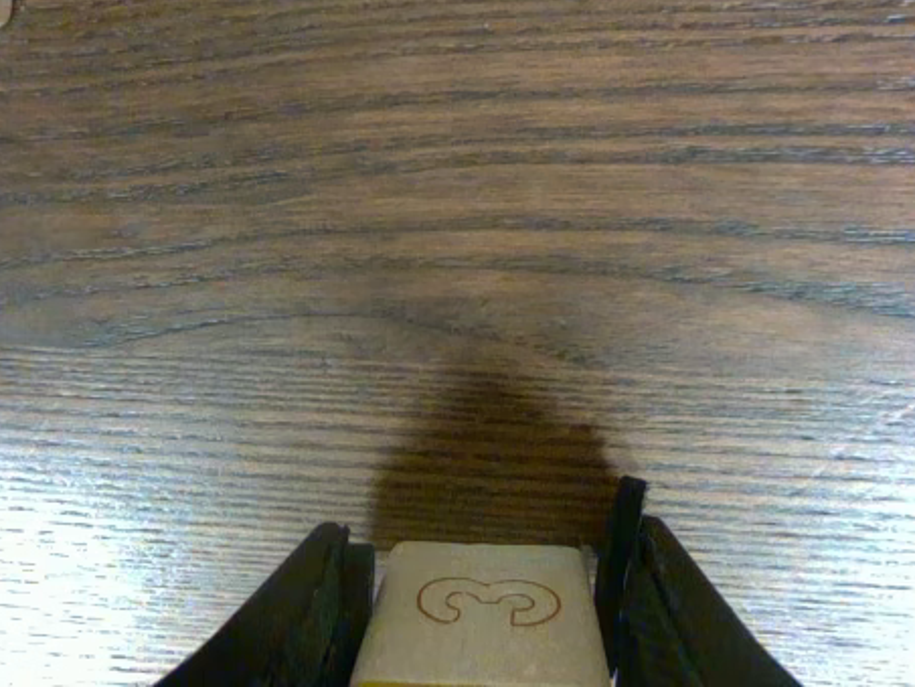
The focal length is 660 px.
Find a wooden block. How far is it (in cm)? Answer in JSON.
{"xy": [484, 623], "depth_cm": 8.2}
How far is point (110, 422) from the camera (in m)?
0.103
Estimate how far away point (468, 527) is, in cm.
10.1
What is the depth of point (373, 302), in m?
0.095
